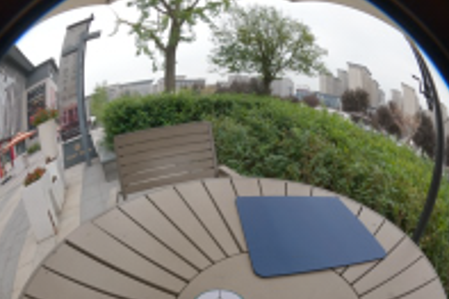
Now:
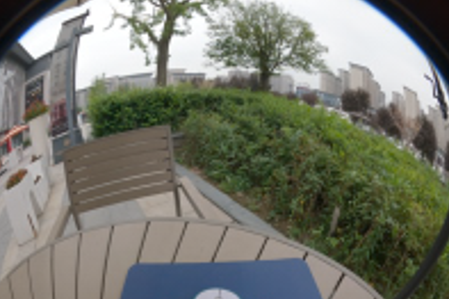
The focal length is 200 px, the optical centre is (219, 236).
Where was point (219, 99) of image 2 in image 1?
[229, 103]
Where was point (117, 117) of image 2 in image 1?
[133, 121]
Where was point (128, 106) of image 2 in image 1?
[143, 110]
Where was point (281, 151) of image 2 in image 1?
[292, 149]
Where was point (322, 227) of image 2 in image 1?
hidden
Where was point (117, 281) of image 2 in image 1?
[226, 206]
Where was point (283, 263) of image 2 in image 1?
[325, 198]
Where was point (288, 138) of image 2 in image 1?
[298, 137]
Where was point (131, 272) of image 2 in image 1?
[235, 201]
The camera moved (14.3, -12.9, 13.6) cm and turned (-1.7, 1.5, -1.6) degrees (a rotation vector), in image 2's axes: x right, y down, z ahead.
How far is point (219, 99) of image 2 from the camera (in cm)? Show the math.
Match in image 1: (229, 103)
Lens distortion: too large to triangulate
Depth by eye ≈ 272.9 cm
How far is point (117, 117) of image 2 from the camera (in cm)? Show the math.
Match in image 1: (133, 121)
Lens distortion: too large to triangulate
Depth by eye ≈ 221.9 cm
